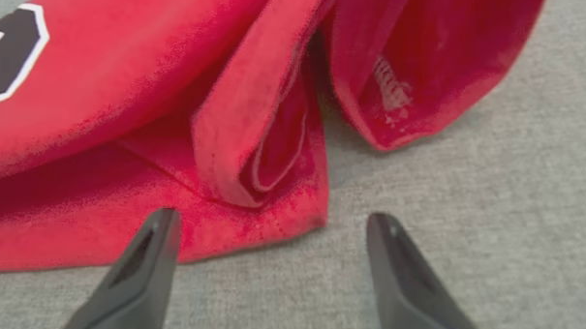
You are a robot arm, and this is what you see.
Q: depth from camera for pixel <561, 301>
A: Around 4.3 inches
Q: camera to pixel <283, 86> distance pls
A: Around 3.6 inches
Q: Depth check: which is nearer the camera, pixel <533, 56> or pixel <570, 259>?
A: Pixel <570, 259>
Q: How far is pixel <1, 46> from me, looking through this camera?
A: Around 5.7 inches
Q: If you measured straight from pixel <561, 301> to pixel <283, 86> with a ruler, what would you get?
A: Around 3.2 inches
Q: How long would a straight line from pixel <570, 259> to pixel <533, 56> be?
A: Around 2.9 inches
